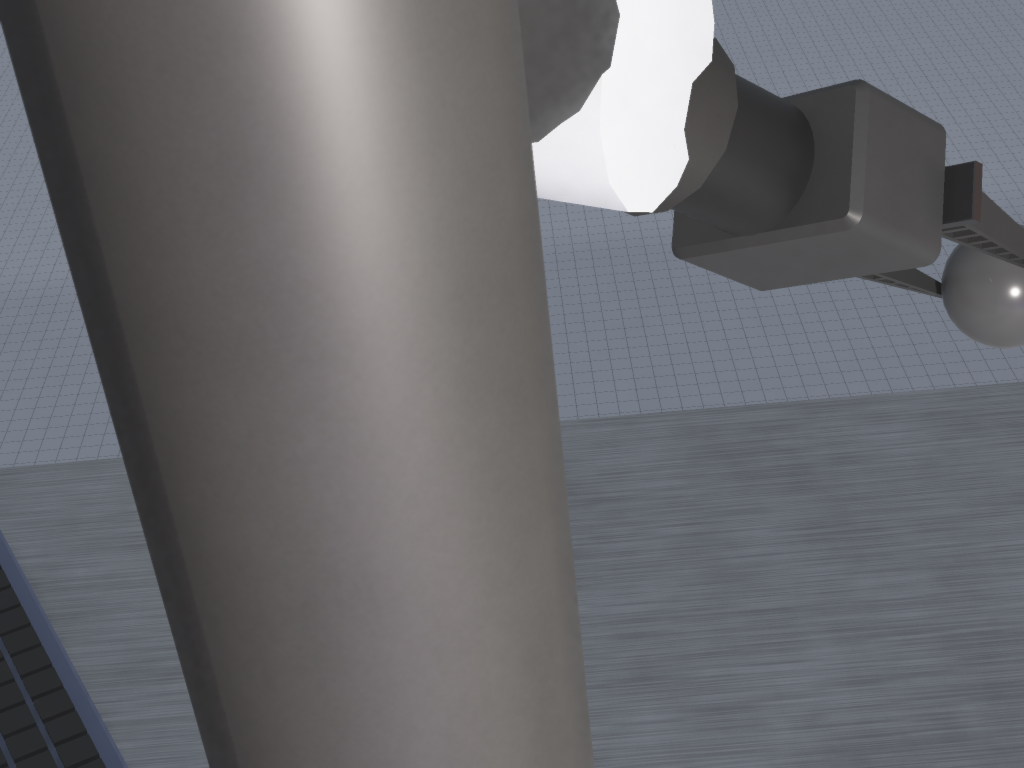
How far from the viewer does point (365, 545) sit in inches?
9.83

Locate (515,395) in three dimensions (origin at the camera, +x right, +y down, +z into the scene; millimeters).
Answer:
(1, 2, 255)

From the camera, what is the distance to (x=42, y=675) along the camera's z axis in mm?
839

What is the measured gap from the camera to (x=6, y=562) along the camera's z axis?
0.926 meters

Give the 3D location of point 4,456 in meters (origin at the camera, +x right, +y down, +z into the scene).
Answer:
(-0.654, 0.093, 2.205)

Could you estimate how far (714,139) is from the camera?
0.586m

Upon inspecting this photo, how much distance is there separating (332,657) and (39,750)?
58.1cm

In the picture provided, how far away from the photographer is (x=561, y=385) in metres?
2.251

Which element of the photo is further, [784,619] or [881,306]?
[881,306]

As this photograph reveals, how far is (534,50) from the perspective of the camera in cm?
41.6

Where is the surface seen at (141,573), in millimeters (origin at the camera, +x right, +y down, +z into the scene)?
(-202, 103, 932)

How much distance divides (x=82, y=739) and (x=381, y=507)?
599 mm

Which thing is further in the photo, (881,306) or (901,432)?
(881,306)

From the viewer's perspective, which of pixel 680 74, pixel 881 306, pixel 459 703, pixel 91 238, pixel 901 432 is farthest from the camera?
pixel 881 306

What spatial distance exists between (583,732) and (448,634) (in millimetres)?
58

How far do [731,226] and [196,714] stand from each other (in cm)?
38.8

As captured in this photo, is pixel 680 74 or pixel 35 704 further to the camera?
pixel 35 704

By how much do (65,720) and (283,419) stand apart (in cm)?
62.0

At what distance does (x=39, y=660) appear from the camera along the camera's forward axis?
84.9 centimetres

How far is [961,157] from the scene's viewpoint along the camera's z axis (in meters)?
2.752

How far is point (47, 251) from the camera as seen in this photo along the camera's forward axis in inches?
106.60

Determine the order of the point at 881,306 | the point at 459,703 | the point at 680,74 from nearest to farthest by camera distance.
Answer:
the point at 459,703
the point at 680,74
the point at 881,306

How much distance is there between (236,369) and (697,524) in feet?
2.356
